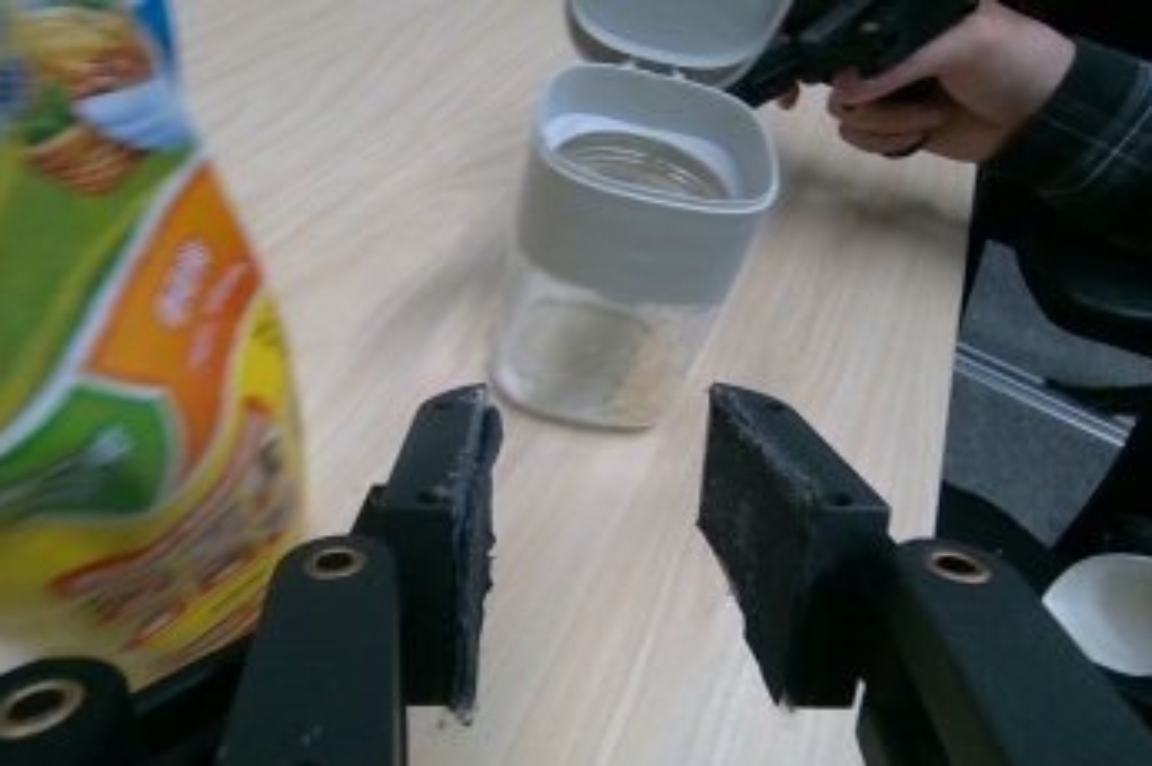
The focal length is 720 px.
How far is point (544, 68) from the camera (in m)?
0.457
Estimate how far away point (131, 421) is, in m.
0.106
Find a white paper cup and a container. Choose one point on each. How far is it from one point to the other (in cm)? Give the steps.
White paper cup: at (1147, 614), depth ≈ 32.4 cm
Container: at (630, 251), depth ≈ 20.4 cm
Difference in the image plane ≈ 28.7 cm
Depth difference = 32.4 - 20.4 = 12.0 cm
Straight-line distance = √(difference in the image plane² + depth difference²) = √(28.7² + 12.0²) = 31.1 cm
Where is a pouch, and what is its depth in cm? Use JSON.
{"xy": [44, 318], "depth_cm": 9.4}
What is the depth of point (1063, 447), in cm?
125.3
